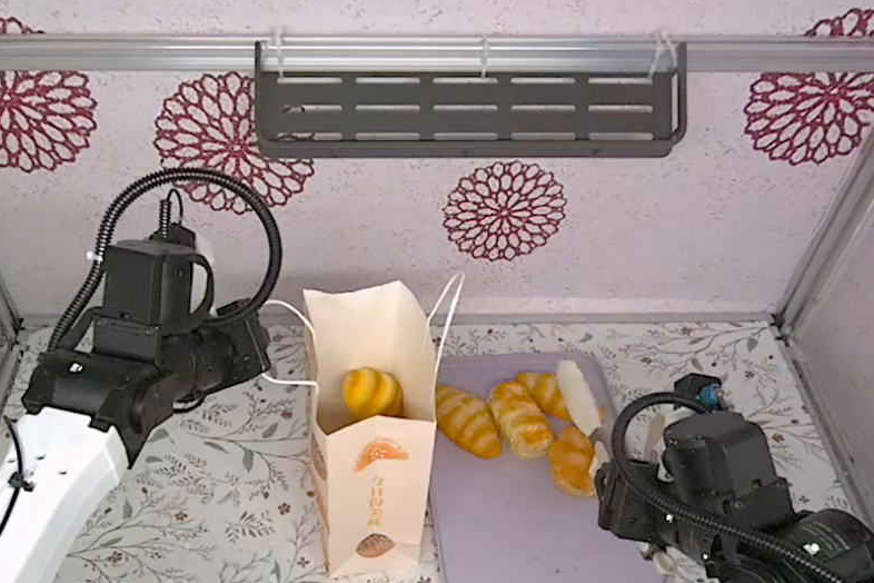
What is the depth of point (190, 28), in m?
0.940
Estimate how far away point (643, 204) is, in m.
1.142
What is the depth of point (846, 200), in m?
1.105
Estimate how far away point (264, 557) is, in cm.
99.0
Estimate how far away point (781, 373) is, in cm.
118.1
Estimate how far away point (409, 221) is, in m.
1.161
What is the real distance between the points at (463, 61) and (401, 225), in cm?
26.4
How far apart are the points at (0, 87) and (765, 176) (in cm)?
98.3
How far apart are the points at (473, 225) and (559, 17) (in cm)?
30.8
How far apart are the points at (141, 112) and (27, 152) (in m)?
0.165
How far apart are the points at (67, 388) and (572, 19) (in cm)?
71.7
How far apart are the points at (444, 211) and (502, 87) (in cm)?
22.6
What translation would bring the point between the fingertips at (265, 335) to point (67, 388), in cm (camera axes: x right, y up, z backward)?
-10.0, -5.5, 25.9
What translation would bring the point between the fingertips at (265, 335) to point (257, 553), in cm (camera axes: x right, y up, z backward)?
-3.2, -24.8, -19.0
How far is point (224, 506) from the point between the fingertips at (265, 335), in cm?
31.6
